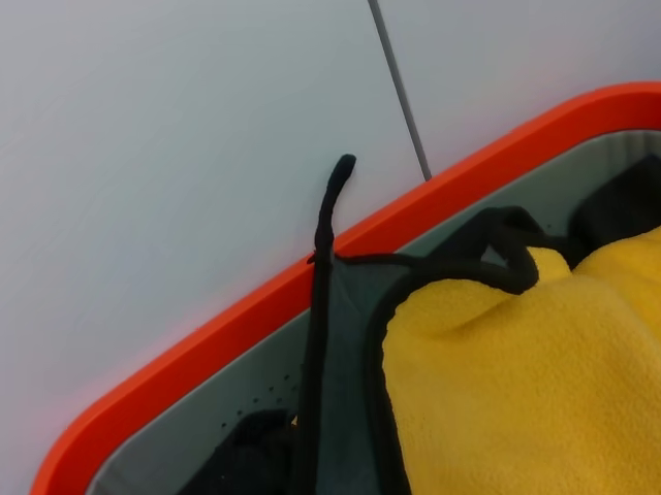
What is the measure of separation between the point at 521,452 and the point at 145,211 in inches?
7.44

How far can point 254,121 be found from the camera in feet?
0.960

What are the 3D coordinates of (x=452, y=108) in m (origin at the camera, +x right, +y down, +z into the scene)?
(0.068, -0.075, 0.334)

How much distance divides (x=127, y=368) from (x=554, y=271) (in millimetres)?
216

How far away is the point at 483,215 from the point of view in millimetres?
343

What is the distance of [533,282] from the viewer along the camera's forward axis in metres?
0.287

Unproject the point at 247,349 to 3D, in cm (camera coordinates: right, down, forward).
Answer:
(-4.0, 5.2, 33.4)

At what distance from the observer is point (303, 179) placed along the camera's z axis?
317 mm

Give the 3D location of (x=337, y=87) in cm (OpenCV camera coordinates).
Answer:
(0.7, -7.8, 30.2)

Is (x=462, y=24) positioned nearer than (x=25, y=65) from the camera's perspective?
No

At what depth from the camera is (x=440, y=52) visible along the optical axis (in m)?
0.316

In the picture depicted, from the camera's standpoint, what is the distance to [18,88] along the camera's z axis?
9.72 inches

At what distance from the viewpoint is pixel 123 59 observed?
0.258 meters

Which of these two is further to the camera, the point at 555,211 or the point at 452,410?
the point at 555,211

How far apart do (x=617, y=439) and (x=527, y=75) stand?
200 millimetres

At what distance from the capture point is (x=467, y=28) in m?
0.316

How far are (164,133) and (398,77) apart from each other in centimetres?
11.8

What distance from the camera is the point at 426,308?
0.295 m

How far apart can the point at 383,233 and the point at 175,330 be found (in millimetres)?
120

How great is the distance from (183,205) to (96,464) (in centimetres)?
14.0

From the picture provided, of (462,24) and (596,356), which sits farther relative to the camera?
(462,24)
